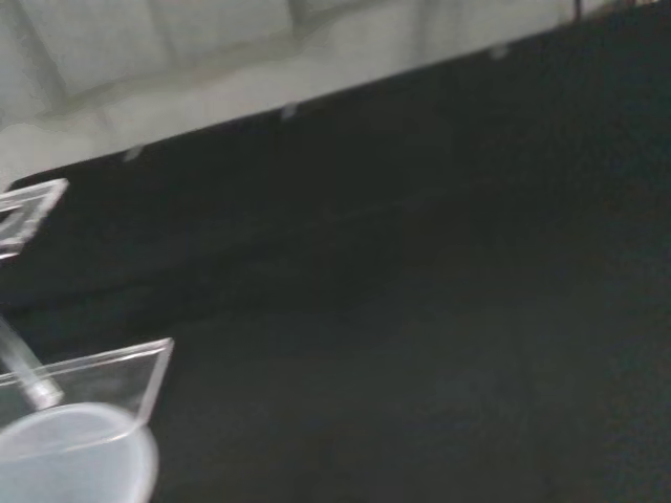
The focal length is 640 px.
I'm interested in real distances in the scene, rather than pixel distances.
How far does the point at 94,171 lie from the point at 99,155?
7.2 cm

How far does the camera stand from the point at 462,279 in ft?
1.784

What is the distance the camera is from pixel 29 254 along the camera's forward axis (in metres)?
0.809

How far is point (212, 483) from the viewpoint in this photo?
1.479 feet

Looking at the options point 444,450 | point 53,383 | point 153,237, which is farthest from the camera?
point 153,237

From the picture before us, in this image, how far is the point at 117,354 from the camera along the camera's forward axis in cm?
59.7

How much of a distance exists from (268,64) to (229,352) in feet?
1.747

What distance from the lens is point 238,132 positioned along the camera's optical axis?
92.4cm

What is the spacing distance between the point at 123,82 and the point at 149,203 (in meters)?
0.246

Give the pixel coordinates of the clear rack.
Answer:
[105,377]

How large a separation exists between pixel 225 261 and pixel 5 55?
53.9cm

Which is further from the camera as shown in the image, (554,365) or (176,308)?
(176,308)

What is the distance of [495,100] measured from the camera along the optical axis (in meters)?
0.777

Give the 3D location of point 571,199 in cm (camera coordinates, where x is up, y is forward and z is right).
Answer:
(4.8, 58.7, 21.2)

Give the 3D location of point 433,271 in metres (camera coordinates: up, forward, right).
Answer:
(-0.017, 0.562, 0.083)

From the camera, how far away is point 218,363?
54.9cm

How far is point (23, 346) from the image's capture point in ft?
1.887

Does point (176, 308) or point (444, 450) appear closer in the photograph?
point (444, 450)
